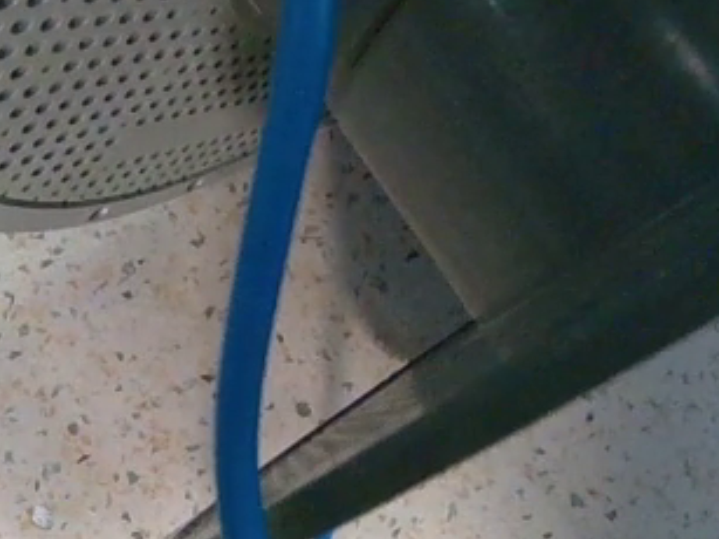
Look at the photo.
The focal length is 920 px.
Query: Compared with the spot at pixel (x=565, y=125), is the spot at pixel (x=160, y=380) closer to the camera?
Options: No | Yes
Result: No
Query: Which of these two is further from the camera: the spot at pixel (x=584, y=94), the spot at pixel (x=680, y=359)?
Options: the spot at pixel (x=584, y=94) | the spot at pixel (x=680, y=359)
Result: the spot at pixel (x=680, y=359)
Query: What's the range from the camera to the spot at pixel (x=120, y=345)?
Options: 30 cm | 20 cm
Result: 20 cm
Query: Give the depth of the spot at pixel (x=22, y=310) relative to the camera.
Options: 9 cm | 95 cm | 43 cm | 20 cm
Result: 20 cm
